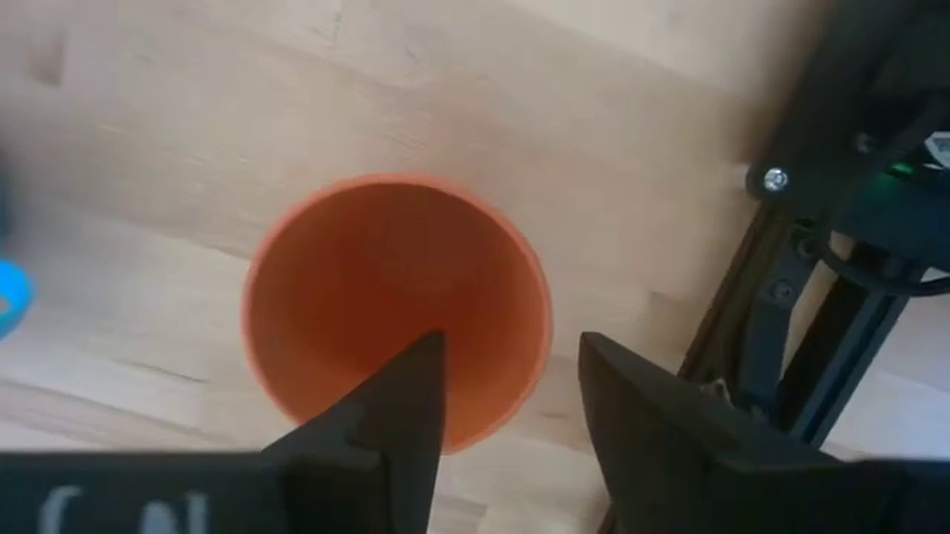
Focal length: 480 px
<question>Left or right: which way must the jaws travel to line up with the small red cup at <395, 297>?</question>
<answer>Left</answer>
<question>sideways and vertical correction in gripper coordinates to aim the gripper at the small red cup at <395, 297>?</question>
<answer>Left by 4.3 centimeters, then down by 2.6 centimeters</answer>
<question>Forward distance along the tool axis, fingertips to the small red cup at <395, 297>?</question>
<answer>8.7 centimeters</answer>
